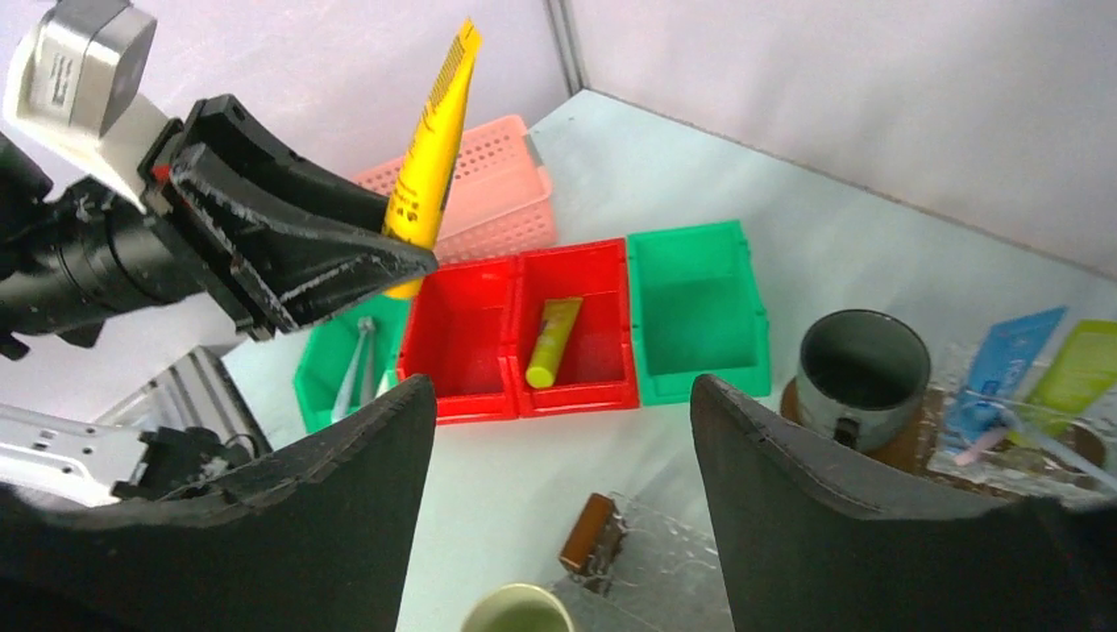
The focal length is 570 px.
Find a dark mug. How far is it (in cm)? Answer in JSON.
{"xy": [863, 375], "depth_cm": 48.0}
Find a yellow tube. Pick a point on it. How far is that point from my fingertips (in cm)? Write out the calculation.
Where the fingertips would meet: at (561, 383), depth ≈ 14.9 cm
Yellow tube: at (416, 203), depth ≈ 28.6 cm
Ahead = object depth − fingertip depth = 28.6 − 14.9 = 13.7 cm
Right of the fingertips ≈ -7.3 cm
Down from the fingertips ≈ -7.5 cm
Distance = √(ahead² + right² + down²) = √(13.7² + (-7.3)² + (-7.5)²) = 17.2 cm
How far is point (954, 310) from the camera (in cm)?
53.9
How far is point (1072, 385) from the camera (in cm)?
36.7
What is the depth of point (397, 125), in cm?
83.1
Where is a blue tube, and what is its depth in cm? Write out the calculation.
Pixel: (1017, 336)
Edges: (960, 435), (1031, 315)
Size in the image = √((1031 − 960)² + (435 − 315)²) = 139 px
Actual size ≈ 9.2 cm
Depth = focal length × actual size / size in the image = 570 × 9.2 / 139 = 37.7 cm
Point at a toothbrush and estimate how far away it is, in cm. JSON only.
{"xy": [366, 325], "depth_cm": 70.3}
